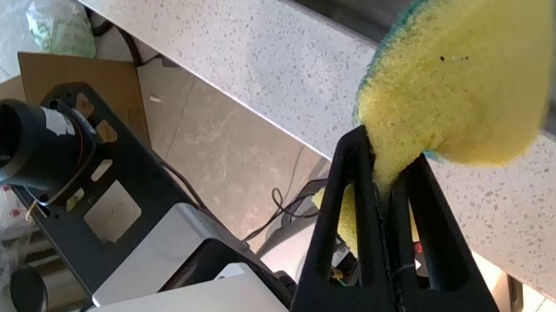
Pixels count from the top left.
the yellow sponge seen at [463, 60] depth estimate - 10.6cm.
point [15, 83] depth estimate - 148.2cm.
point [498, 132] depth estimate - 11.6cm.
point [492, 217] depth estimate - 33.1cm.
